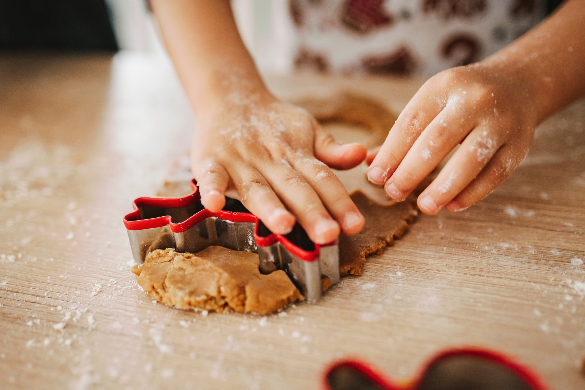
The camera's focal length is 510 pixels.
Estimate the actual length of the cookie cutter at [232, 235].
3.7 inches
